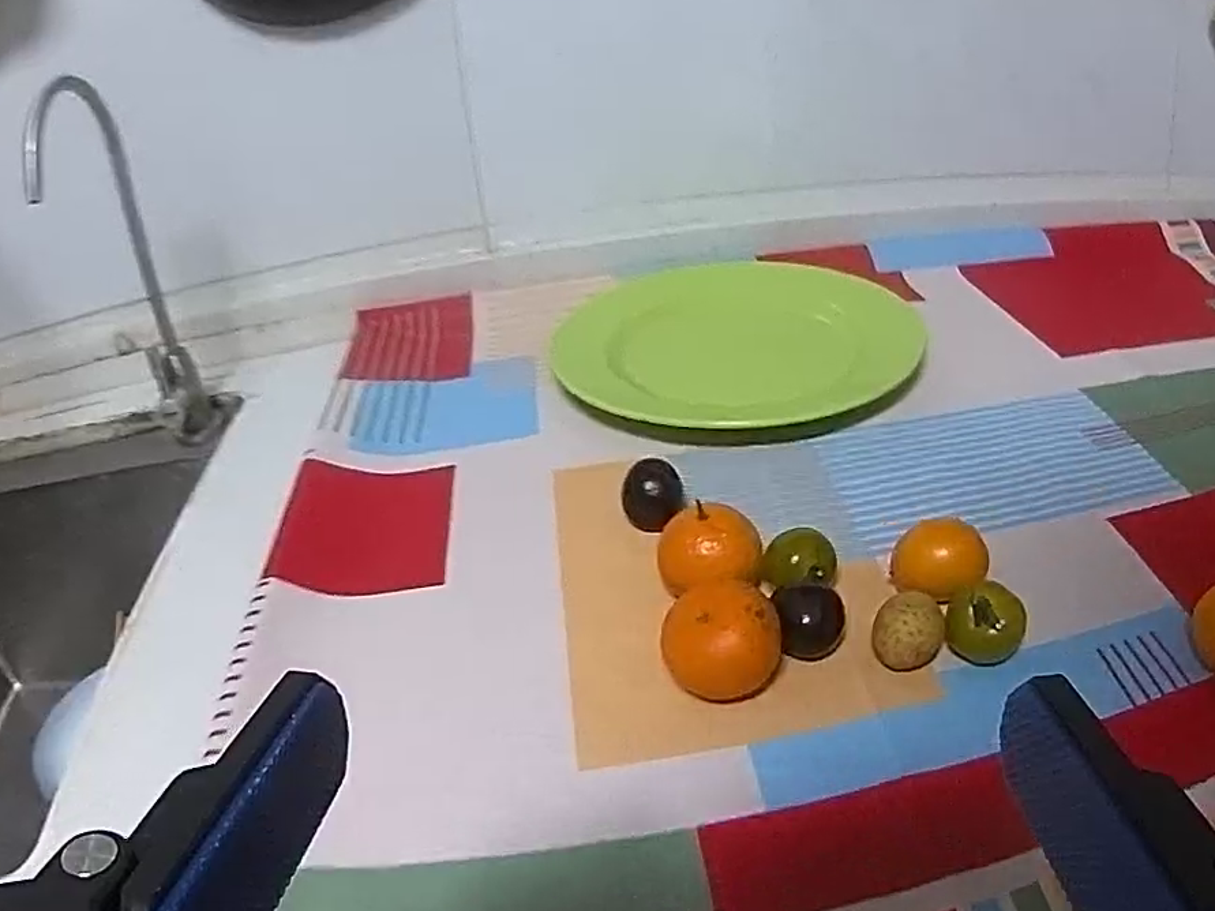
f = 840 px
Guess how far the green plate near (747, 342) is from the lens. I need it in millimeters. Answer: Approx. 500 mm
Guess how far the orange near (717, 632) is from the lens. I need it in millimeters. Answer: Approx. 265 mm
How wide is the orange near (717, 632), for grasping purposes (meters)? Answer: Approx. 0.039 m
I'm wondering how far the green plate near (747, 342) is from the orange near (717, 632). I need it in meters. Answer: Approx. 0.266 m
